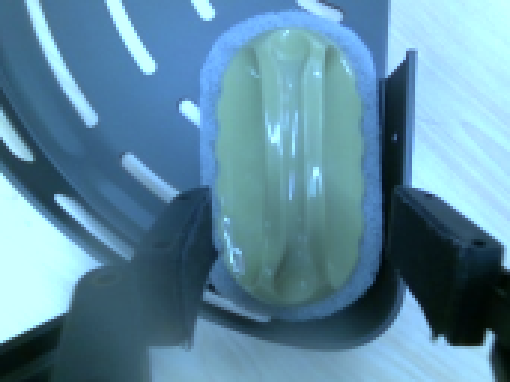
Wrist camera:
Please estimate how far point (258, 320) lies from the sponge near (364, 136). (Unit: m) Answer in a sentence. The straight-line distance between point (258, 320) and the sponge near (364, 136) is 0.09 m.
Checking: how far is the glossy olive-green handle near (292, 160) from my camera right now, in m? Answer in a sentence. The glossy olive-green handle near (292, 160) lies at roughly 0.13 m from the camera.
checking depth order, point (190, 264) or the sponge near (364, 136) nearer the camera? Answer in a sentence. Depth-wise, of point (190, 264) and the sponge near (364, 136), the nearer is point (190, 264).
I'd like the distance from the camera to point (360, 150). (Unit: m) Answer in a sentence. The estimated depth of point (360, 150) from the camera is 0.14 m.
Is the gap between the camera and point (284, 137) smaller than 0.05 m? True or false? false
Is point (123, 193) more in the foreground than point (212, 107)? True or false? false
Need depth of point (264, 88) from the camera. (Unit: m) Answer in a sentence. The depth at point (264, 88) is 0.13 m.
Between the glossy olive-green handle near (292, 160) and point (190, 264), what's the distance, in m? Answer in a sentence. The distance separating the glossy olive-green handle near (292, 160) and point (190, 264) is roughly 0.06 m.
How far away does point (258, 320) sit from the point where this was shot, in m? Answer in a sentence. The range from the camera to point (258, 320) is 0.15 m.
